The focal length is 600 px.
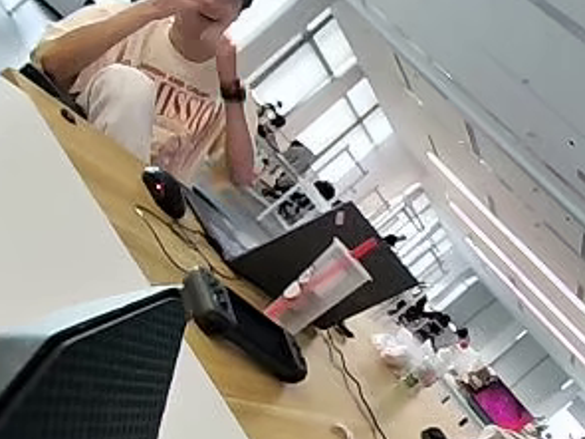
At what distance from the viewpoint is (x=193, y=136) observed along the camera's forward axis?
1.335 m

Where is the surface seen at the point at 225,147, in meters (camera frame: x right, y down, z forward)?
(-0.144, -0.157, 1.429)

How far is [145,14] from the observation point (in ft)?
4.237

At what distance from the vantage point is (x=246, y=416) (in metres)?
0.613

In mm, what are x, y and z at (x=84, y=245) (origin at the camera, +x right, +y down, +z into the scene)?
(-197, 27, 641)

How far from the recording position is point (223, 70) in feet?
4.552

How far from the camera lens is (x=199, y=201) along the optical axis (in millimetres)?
1140

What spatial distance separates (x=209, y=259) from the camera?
0.944 metres

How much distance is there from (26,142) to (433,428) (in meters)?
0.992

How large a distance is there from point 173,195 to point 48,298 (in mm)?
476

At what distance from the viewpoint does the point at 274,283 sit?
3.348 feet

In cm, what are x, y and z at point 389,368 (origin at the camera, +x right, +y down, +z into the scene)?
(24.4, 38.0, 150.0)

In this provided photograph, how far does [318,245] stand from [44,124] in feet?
1.305

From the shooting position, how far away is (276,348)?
2.567 ft

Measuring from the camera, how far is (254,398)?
67.0 centimetres
